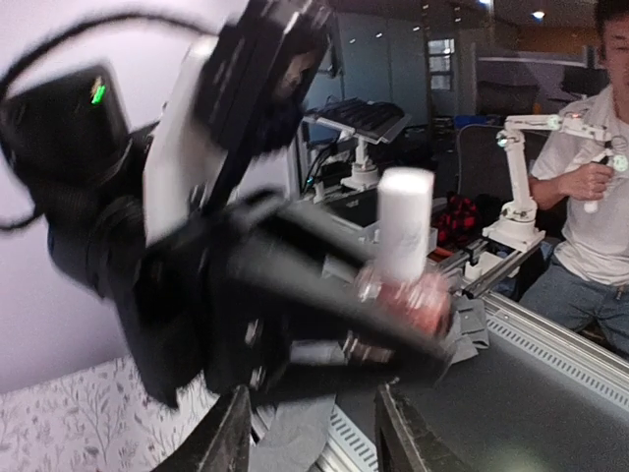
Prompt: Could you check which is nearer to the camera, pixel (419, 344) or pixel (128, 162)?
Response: pixel (419, 344)

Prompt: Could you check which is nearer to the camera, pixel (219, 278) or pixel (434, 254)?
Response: pixel (219, 278)

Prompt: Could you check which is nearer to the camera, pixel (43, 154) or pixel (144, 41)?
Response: pixel (43, 154)

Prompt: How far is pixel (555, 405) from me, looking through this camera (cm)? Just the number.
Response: 38.6

